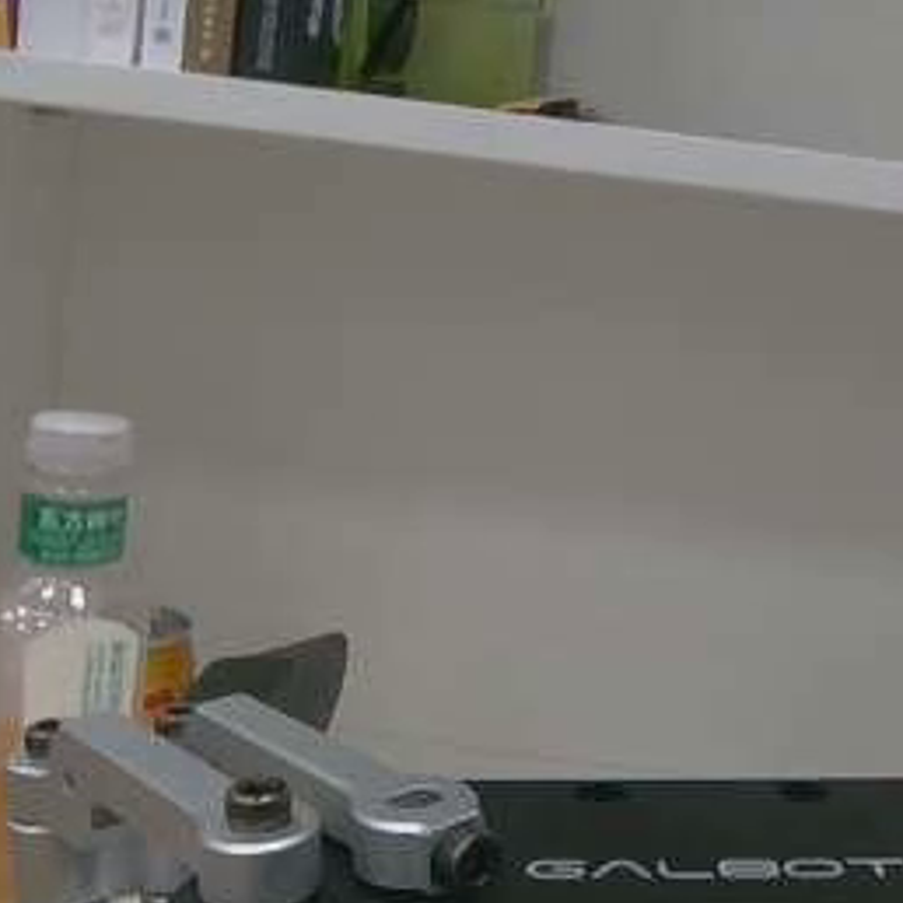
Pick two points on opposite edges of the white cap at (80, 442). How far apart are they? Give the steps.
Physical size ~ 4.0 cm
Edge pixels: (26, 442), (131, 442)
Size in pixels = 131 - 26 = 105 px
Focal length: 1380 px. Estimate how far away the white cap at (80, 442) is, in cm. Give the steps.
Distance = focal length * physical size / size in pixels = 1380 * 4.0 / 105 = 52.6 cm
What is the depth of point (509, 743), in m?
0.79
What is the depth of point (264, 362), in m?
0.77
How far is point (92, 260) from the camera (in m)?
0.76
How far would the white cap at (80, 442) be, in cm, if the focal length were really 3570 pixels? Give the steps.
Distance = focal length * physical size / size in pixels = 3570 * 4.0 / 105 = 136.0 cm
